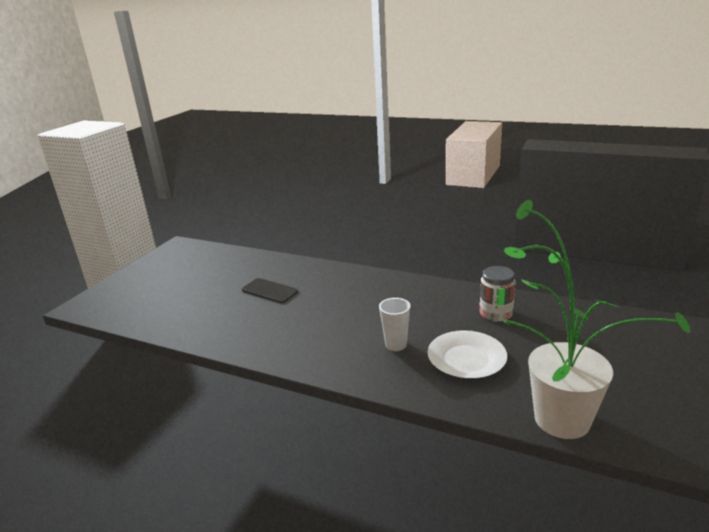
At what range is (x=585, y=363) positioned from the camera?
93.6cm

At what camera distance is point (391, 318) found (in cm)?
115.2

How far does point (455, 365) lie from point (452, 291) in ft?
1.01

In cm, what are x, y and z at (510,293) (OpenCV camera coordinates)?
(34.9, 6.2, 124.0)

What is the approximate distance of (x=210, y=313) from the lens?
1.39m

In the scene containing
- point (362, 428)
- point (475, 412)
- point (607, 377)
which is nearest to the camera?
point (607, 377)

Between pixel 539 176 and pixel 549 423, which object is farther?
pixel 539 176

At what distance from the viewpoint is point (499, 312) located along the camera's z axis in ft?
4.11

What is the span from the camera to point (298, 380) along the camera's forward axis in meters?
1.13

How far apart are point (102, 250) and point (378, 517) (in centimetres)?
145.0

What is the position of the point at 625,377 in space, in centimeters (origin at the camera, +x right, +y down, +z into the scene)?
(52.4, 21.5, 107.6)

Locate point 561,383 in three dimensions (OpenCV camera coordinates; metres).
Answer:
(0.333, 0.189, 0.895)

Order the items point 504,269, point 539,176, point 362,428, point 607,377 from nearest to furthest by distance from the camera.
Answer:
1. point 607,377
2. point 504,269
3. point 362,428
4. point 539,176

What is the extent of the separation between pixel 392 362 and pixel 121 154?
4.964 feet

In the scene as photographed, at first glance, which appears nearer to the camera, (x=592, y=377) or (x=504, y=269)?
(x=592, y=377)

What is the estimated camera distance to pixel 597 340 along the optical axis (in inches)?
46.73

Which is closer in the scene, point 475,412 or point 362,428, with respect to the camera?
point 475,412

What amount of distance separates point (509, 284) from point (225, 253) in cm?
87.2

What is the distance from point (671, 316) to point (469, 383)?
52.4 centimetres

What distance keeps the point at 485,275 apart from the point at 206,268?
0.81 meters

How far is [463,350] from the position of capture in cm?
117.8

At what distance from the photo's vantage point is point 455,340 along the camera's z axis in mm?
1202

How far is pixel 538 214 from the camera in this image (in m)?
0.84
